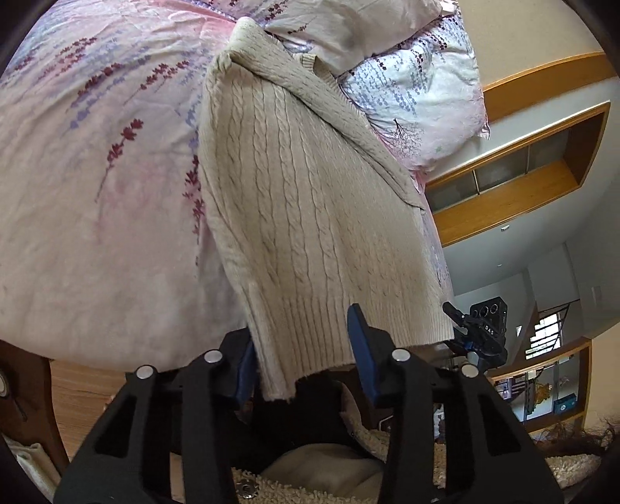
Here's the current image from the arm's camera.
Query: I want to know how far the point at column 177, row 390 is from the camera. Give it in m. Digits only.
Result: 0.061
Query: I need to know: is the point at column 357, row 215 nearer the camera than the point at column 426, row 122 is?
Result: Yes.
Query: Give the depth of the point at column 131, row 236 relative to the camera. Give it in m. Digits only.
Result: 0.086
Query: What's the z-distance of the point at column 406, row 263 from the camera? Give it in m. Digits only.
Result: 0.328
Query: I need the depth offset of the point at column 286, row 106 relative to the point at column 455, row 405, please. Give it in m. Digits only.
Result: 0.161
Query: How far does the point at column 131, row 236 sit from the point at column 455, row 405? Give it in m. Digits only.
Result: 0.142
